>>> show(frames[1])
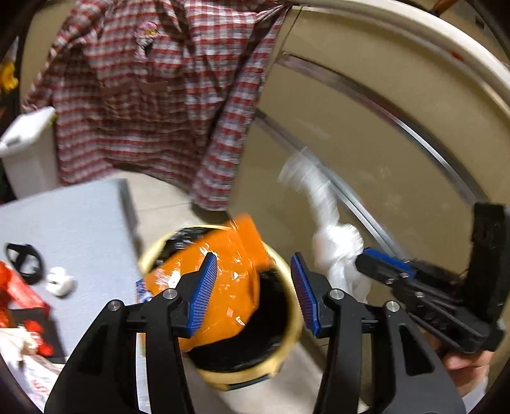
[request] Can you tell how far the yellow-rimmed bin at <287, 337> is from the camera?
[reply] 10 in
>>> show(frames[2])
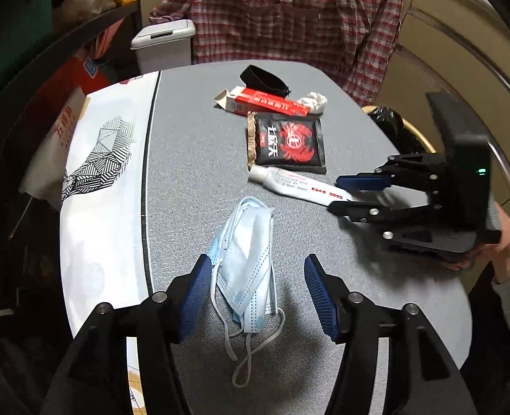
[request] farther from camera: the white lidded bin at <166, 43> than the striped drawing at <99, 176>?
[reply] yes
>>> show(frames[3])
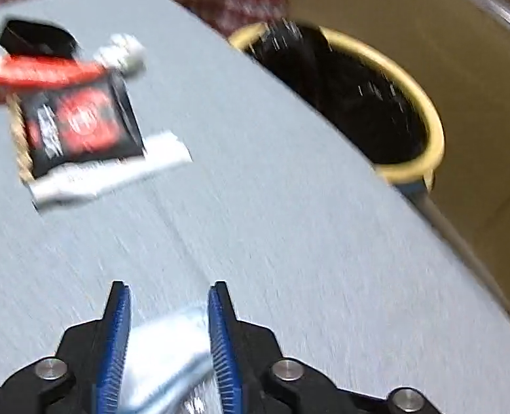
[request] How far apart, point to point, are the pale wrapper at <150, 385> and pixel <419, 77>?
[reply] 24 in
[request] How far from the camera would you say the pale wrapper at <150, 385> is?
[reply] 6 in
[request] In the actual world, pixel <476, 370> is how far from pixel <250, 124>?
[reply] 10 in
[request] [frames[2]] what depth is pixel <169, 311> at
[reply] 3 in
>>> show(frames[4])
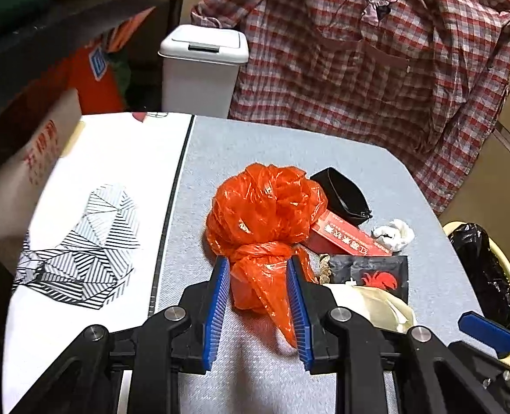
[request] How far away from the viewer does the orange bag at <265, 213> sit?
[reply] 7 in
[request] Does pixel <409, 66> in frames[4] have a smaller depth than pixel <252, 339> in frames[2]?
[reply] no
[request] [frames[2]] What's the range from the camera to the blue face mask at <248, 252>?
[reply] 6 in
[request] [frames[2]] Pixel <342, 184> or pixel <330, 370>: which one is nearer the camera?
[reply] pixel <330, 370>
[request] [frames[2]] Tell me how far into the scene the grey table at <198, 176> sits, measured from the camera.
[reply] 8 in
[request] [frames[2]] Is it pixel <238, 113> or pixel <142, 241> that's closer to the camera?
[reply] pixel <142, 241>
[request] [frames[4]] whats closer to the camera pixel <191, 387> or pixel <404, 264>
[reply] pixel <191, 387>
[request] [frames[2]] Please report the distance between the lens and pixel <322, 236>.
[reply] 7 in
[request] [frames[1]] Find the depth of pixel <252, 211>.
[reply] 22 in
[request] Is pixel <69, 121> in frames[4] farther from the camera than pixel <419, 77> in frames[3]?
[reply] no
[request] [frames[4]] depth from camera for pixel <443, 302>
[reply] 9 in
